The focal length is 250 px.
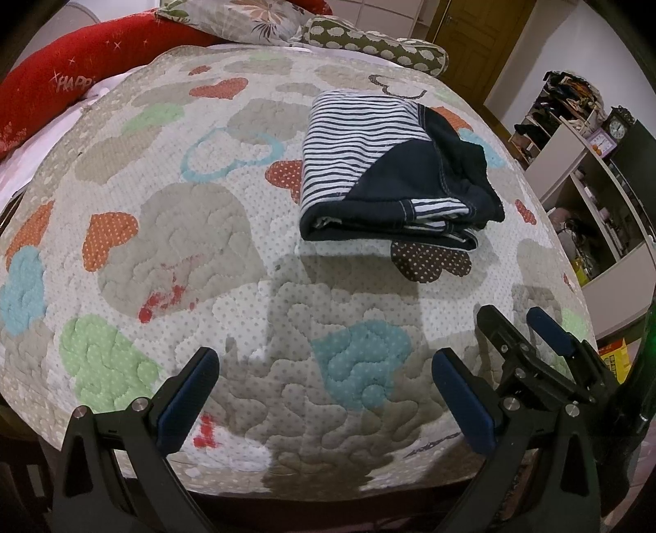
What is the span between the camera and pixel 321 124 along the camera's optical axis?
0.174 m

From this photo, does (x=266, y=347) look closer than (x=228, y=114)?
Yes

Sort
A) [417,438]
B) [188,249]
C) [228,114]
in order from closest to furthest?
1. [417,438]
2. [188,249]
3. [228,114]

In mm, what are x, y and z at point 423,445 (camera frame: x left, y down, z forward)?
(-63, 110, 127)

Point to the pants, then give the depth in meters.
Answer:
(394, 181), 0.157 meters

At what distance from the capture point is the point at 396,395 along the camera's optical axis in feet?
0.436

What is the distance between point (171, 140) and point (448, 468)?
0.381 meters

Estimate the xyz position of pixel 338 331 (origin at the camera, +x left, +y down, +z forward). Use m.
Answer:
(-0.007, 0.032, 0.143)

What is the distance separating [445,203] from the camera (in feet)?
0.462

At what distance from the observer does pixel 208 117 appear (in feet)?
0.750

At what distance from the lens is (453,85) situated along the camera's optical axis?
6.260 ft

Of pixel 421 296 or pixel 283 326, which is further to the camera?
pixel 421 296

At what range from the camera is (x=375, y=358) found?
13.9 centimetres

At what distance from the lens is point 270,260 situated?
6.20 inches

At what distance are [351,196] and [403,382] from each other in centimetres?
11.5

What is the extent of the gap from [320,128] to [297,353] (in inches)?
6.42

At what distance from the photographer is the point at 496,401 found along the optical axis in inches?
2.45

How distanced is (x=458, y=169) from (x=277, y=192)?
0.156 m
